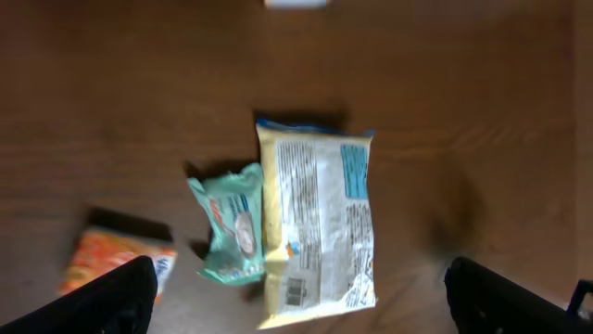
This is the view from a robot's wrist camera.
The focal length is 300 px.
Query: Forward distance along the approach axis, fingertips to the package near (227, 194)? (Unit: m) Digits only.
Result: 0.169
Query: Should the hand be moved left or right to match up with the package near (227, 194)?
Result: left
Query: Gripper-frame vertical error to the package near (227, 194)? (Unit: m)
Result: 0.073 down
